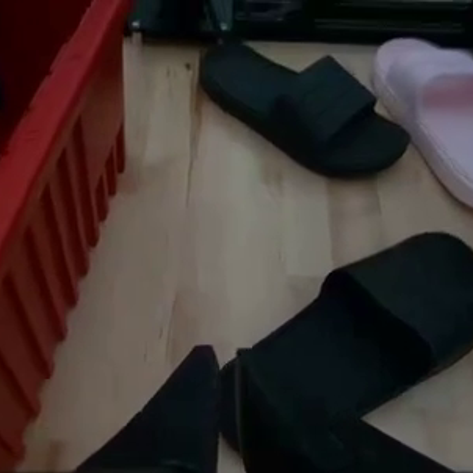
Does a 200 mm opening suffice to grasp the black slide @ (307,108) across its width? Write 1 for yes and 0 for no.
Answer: 1
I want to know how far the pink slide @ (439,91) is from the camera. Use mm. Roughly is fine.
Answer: Its depth is about 514 mm.
